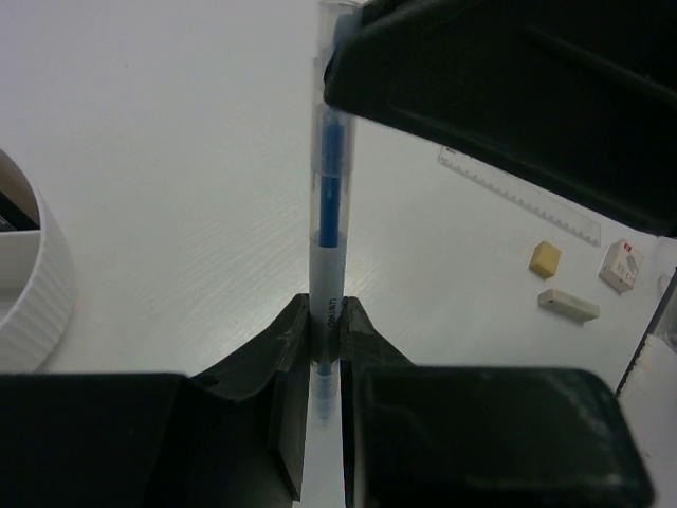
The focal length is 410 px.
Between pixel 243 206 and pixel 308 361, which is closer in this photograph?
pixel 308 361

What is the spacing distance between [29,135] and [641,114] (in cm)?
37.6

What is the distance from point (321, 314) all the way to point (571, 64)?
88 millimetres

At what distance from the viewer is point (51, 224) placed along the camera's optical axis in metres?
0.205

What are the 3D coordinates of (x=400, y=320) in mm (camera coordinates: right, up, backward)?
(48, -50, -339)

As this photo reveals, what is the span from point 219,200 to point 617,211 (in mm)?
295

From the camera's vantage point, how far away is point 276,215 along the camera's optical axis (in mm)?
344

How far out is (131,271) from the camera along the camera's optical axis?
0.948ft

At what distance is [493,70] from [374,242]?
29.3 centimetres

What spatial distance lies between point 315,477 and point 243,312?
12.2cm

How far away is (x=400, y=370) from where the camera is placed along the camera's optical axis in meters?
0.035

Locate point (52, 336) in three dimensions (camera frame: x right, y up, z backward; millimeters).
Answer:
(-159, -42, -224)

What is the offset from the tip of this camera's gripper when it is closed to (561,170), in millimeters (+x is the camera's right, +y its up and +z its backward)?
(51, 35, 65)

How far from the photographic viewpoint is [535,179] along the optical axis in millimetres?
83

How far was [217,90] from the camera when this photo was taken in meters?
0.379

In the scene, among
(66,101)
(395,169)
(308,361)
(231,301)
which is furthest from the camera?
(395,169)

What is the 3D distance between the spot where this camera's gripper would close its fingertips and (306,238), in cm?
19.7

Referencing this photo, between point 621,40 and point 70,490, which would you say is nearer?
point 70,490

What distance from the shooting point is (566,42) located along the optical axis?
0.069m

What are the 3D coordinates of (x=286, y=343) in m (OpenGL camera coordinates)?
(-0.013, -0.020, -0.099)

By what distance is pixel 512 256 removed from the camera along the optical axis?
408 millimetres

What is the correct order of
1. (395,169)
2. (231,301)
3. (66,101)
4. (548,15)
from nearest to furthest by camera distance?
(548,15)
(231,301)
(66,101)
(395,169)

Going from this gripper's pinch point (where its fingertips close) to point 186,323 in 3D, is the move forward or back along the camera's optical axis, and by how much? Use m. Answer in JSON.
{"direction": "forward", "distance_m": 0.137}

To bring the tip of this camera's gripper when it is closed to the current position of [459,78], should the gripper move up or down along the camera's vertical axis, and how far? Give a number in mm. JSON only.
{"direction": "up", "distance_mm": 48}

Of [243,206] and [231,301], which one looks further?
[243,206]

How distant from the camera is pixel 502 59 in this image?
0.070 m

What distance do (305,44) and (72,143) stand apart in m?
0.253
